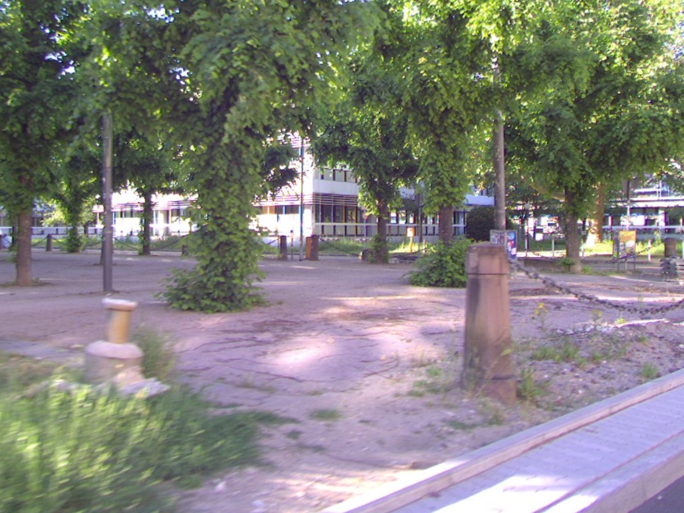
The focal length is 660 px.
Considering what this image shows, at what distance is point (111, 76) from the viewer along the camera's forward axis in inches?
421

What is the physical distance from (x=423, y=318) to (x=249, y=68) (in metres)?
3.90

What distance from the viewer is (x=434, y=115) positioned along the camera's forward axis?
15.6 m

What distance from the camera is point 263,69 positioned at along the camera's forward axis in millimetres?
8066

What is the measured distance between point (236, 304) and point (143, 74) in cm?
416

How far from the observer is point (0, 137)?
553 inches

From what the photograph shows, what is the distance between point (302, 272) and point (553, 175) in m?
7.45

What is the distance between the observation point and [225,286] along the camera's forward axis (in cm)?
1050

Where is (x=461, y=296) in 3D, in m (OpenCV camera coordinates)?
(2.10, 0.67, 12.19)

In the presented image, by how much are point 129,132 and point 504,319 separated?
17006 millimetres

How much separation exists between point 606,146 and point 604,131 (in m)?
0.43

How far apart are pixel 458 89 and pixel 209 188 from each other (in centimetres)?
627

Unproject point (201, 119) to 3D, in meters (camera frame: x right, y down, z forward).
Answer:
(-2.30, -2.17, 10.56)

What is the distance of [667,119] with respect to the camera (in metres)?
18.4

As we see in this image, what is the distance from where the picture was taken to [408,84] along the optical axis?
14258mm

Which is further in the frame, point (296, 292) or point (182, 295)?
point (296, 292)

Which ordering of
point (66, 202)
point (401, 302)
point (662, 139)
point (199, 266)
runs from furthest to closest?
point (66, 202)
point (662, 139)
point (401, 302)
point (199, 266)

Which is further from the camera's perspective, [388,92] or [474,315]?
[388,92]

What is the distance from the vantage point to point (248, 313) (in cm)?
991

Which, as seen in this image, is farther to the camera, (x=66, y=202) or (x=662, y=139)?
(x=66, y=202)

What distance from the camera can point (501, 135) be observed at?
58.2 ft

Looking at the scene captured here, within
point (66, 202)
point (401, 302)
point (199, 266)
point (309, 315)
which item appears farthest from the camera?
point (66, 202)

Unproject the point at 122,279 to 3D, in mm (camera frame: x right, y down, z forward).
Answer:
(-5576, 568, 16337)
